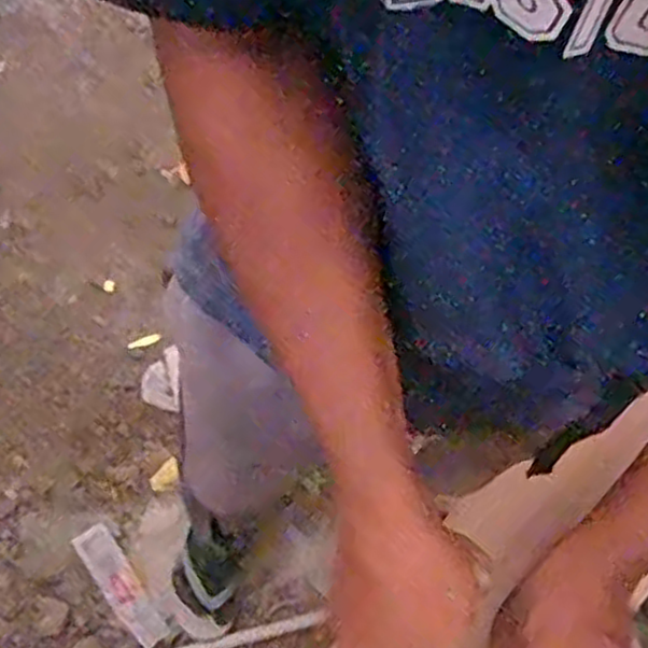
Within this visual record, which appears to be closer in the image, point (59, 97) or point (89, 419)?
point (89, 419)

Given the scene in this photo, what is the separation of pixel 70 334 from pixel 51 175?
304mm

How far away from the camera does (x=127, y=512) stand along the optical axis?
121.3 cm

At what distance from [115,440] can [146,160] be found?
20.43 inches

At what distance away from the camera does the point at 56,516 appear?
1.222 metres

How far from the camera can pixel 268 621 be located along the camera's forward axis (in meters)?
1.159

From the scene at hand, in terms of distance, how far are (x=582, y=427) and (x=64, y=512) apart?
3.232 ft

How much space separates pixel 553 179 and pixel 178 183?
1.096 metres

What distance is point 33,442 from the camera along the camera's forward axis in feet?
4.132

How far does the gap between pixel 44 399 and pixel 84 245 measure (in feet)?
0.916

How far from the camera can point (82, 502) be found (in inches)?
48.27

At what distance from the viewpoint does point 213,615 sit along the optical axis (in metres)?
1.135

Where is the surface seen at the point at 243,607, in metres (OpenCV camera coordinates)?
(-0.117, 0.412, 1.150)

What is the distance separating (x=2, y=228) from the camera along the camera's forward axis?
53.56 inches

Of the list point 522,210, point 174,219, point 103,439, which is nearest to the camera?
point 522,210

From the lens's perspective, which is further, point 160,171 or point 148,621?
point 160,171

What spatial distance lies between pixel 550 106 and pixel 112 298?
1078mm

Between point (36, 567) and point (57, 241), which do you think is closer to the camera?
point (36, 567)

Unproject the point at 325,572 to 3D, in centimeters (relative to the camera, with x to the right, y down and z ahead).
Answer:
(0.2, 37.0, 118.4)

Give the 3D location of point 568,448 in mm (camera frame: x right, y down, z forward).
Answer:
(134, 68, 439)

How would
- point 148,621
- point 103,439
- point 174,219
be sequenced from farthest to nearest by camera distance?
point 174,219 → point 103,439 → point 148,621

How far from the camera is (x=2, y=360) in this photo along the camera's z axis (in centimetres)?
129.7

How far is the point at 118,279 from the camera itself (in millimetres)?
1362
